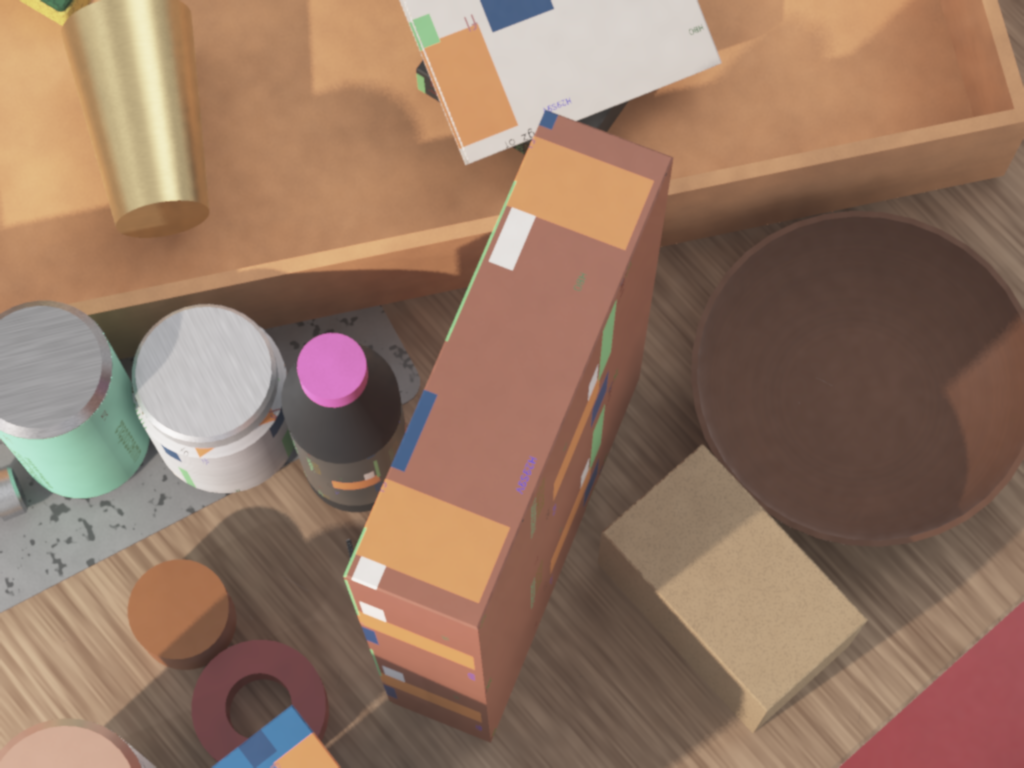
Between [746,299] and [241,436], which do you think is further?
[746,299]

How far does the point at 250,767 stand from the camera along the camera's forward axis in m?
0.995

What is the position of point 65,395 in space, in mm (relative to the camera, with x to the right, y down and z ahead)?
(-202, 5, 1080)

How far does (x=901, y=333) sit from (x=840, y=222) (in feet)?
0.223

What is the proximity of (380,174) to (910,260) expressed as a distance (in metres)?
0.274

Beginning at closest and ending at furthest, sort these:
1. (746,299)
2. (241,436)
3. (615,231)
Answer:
(615,231)
(241,436)
(746,299)

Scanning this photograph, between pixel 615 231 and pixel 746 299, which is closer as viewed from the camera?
pixel 615 231

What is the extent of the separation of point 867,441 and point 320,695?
0.299m

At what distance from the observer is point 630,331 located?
103.7 centimetres

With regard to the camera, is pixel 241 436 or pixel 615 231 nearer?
pixel 615 231

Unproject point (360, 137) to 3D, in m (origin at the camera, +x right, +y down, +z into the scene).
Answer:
(-0.079, -0.128, 1.242)

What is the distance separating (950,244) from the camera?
3.879ft

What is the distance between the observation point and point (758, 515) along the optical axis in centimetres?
111.5

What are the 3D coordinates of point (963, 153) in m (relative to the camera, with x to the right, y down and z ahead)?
(0.225, -0.115, 1.190)

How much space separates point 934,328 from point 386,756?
13.68 inches

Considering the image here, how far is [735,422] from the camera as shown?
46.72 inches

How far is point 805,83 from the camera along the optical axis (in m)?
1.249

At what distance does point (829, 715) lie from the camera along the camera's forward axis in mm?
1161

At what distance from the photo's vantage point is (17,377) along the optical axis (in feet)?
3.552

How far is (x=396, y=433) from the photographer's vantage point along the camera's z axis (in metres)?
1.104

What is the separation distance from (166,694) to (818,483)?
13.27 inches

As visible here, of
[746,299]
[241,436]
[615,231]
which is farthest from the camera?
[746,299]

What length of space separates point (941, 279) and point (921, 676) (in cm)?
19.8
